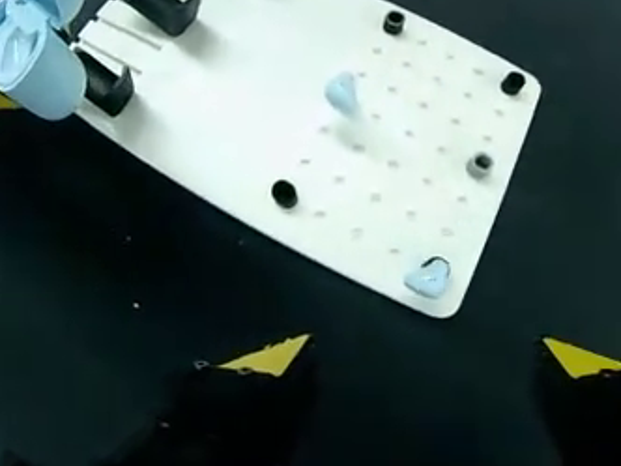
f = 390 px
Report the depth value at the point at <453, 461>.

roughly 17.4 centimetres

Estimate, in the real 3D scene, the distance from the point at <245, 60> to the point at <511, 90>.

roughly 15.7 centimetres

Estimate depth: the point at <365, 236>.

roughly 19.0 centimetres

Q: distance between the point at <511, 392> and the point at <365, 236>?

roughly 11.4 centimetres

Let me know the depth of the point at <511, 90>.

roughly 19.6 centimetres

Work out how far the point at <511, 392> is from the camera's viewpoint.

roughly 17.9 centimetres

